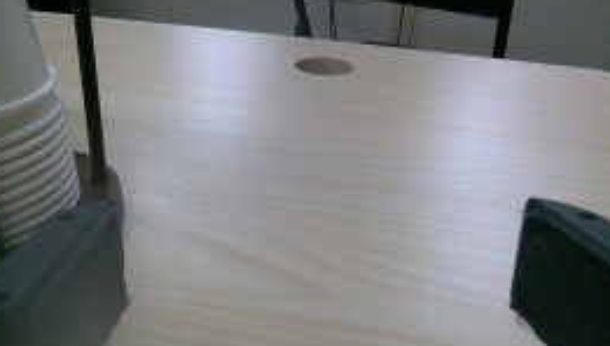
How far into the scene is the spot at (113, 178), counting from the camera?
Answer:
The spot at (113, 178) has a depth from the camera of 23.4 cm.
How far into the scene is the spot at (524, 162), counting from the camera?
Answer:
The spot at (524, 162) has a depth from the camera of 29.9 cm.
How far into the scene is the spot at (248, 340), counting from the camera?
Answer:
The spot at (248, 340) has a depth from the camera of 17.0 cm.
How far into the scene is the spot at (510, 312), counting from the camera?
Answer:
The spot at (510, 312) has a depth from the camera of 19.0 cm.
